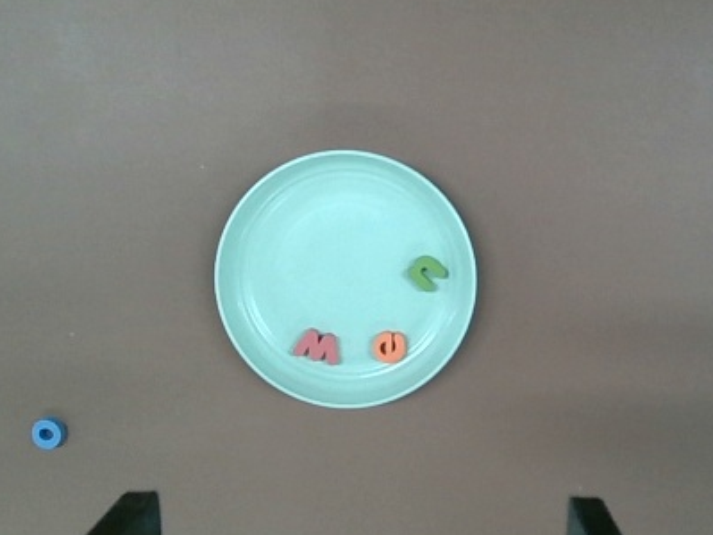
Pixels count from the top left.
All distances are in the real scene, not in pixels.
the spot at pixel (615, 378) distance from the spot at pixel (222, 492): 0.338 metres.
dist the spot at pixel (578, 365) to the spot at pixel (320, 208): 0.239 metres.
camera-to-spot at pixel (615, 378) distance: 0.539 metres.
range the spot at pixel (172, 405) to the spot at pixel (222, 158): 0.207 metres.
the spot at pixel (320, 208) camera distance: 0.537 metres.
